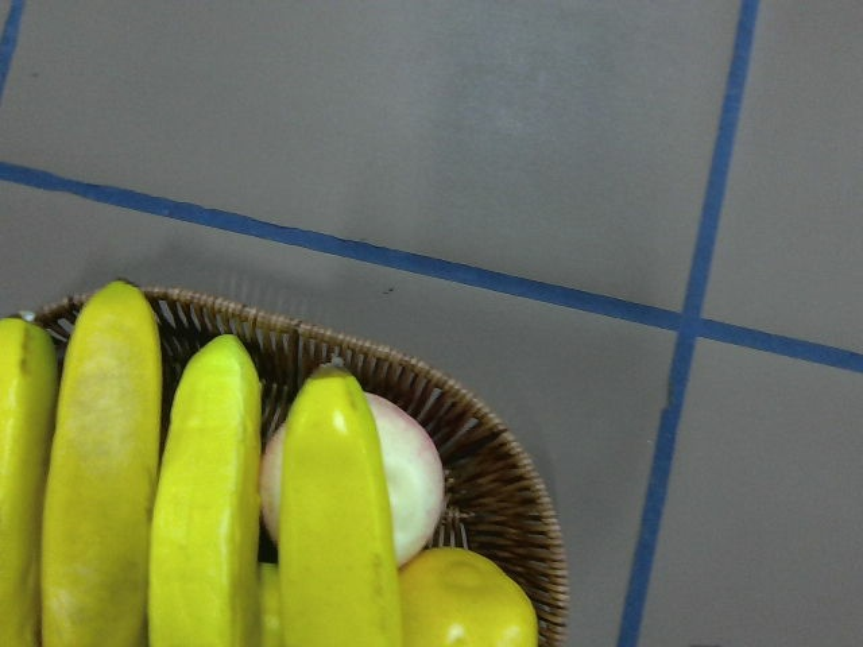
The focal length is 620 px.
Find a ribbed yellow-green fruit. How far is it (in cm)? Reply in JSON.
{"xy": [100, 491], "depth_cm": 23.4}
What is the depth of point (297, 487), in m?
0.220
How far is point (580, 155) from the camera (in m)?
0.339
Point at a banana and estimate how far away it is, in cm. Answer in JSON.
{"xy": [337, 553], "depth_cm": 21.6}
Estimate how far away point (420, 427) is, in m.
0.282
